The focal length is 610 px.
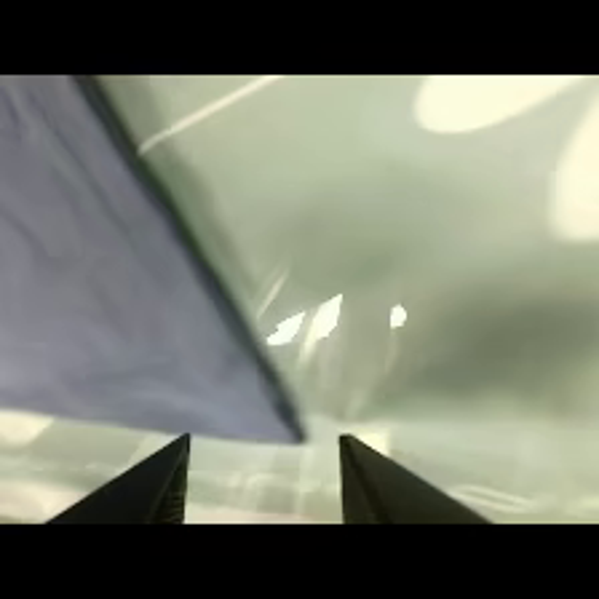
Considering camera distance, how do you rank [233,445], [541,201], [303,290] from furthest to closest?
[233,445]
[303,290]
[541,201]

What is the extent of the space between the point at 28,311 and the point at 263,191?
0.427 feet

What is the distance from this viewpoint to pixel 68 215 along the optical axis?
179mm

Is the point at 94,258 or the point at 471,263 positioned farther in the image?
the point at 94,258

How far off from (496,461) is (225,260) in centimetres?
9.2

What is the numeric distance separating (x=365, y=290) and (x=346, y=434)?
6.3 cm

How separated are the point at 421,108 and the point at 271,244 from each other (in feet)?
0.168

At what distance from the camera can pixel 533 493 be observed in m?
0.171

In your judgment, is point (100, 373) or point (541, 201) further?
point (100, 373)

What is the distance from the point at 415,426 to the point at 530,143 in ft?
0.297

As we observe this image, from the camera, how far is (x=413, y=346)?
153 millimetres

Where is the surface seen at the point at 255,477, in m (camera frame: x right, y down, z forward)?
(-0.002, 0.057, 0.243)

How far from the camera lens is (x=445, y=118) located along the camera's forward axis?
110 mm

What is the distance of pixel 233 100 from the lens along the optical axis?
0.127m

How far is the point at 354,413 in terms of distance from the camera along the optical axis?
0.183 meters

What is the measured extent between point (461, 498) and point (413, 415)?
0.038 meters

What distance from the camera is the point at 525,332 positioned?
0.134m

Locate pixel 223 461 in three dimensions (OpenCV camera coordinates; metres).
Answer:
(-0.015, 0.052, 0.246)

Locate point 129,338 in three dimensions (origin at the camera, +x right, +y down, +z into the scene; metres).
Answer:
(-0.045, 0.002, 0.212)

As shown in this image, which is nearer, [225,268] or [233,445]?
[225,268]

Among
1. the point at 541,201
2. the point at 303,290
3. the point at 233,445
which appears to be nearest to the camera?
the point at 541,201

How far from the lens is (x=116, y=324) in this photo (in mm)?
210

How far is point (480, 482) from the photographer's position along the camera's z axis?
179 millimetres
